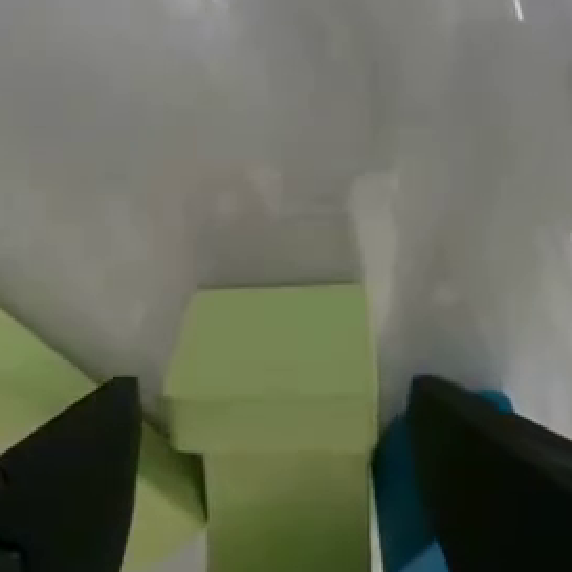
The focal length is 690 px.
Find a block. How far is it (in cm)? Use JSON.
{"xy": [269, 382], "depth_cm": 10.0}
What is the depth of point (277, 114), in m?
0.104
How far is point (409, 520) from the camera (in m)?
0.110
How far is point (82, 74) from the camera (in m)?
0.104
